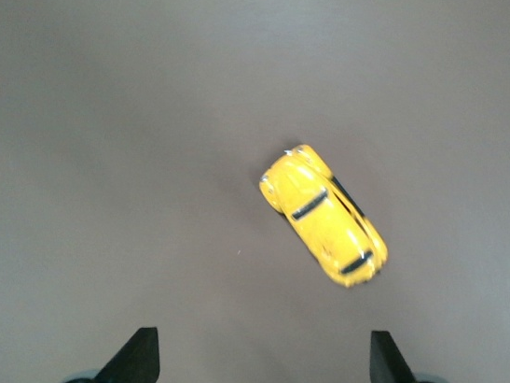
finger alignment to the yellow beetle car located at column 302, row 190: 2 centimeters right, 6 centimeters up
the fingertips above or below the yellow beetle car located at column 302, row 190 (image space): below
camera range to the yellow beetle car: 24 centimeters
